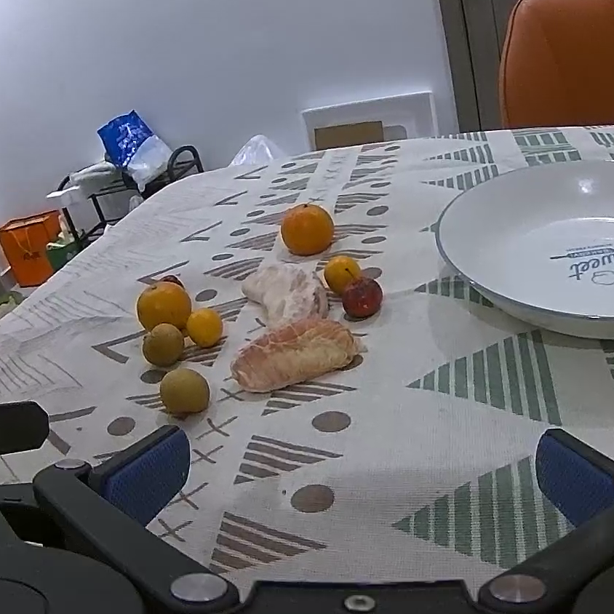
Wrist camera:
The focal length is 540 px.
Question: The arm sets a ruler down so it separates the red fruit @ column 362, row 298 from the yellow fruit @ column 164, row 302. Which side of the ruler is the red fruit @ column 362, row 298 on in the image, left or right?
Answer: right

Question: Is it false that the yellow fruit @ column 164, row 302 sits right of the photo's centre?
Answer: yes

